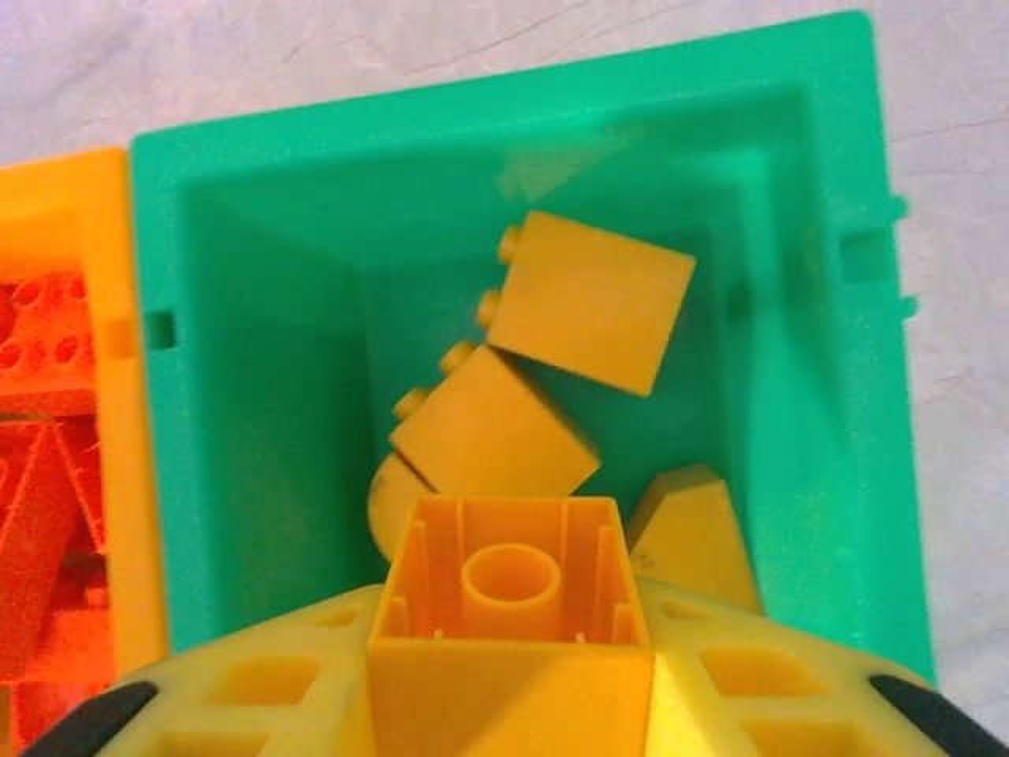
### In terms of width, is the yellow block at pixel x=590, y=300 smaller than 2 centimetres?
No.

### On screen, must the yellow brick at pixel x=484, y=434 move down or up to reach the yellow block at pixel x=590, y=300?
up

